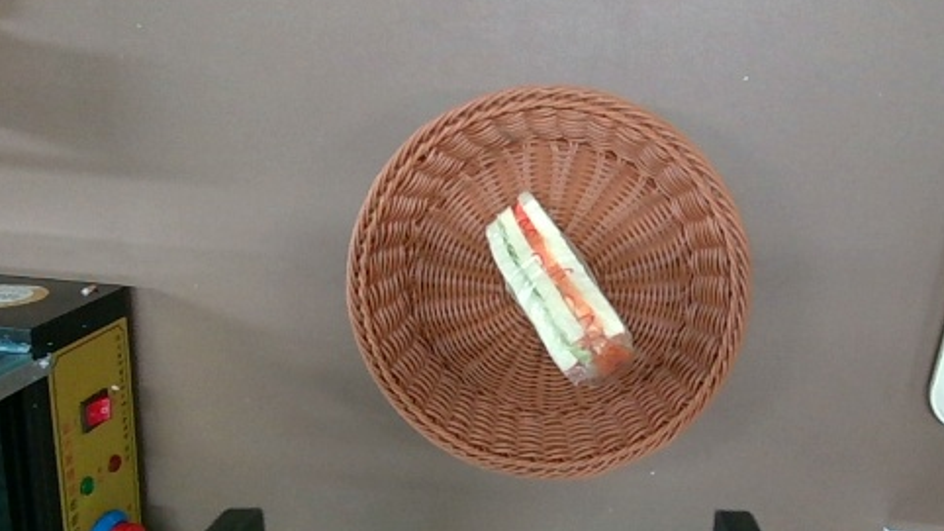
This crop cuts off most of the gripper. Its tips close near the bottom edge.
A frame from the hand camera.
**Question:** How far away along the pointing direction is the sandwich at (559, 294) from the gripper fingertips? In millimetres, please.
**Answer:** The sandwich at (559, 294): 343 mm.

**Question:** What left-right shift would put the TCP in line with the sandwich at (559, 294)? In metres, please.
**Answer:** Probably 0.019 m right.

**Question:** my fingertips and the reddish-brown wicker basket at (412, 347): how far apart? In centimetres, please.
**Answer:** 44.5 cm in a straight line.

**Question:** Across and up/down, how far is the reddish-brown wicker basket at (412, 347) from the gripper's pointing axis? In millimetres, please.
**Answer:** The gripper should go 95 mm left and 74 mm down.

